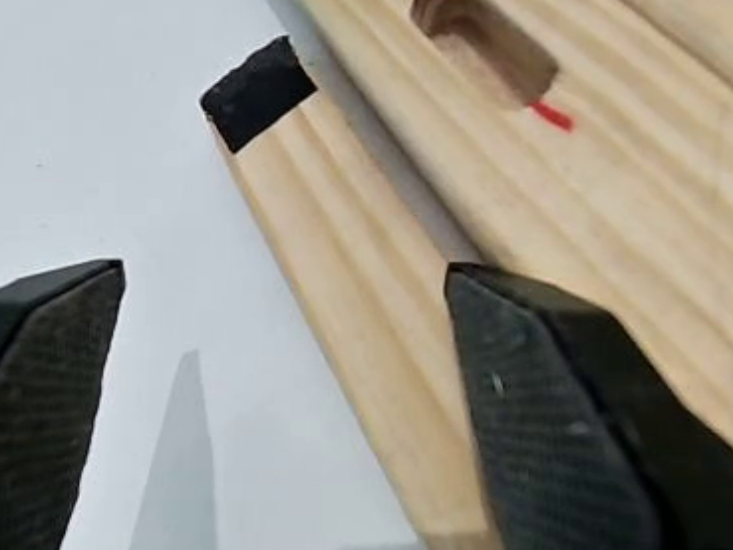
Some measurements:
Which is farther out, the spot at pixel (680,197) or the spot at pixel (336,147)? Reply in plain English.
Comparing the spot at pixel (336,147) and the spot at pixel (680,197), the more distant object is the spot at pixel (336,147).
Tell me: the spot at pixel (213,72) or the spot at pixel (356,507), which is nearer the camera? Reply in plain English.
When the spot at pixel (213,72) and the spot at pixel (356,507) are compared by distance to the camera, the closer is the spot at pixel (356,507).
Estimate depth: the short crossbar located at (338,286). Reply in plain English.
From where the picture was taken, the short crossbar located at (338,286) is about 10.7 centimetres away.
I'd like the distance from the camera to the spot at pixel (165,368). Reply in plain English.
The photo places the spot at pixel (165,368) at a depth of 12.6 centimetres.
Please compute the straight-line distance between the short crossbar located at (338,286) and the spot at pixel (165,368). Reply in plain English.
The segment joining the short crossbar located at (338,286) and the spot at pixel (165,368) has a length of 4.6 centimetres.
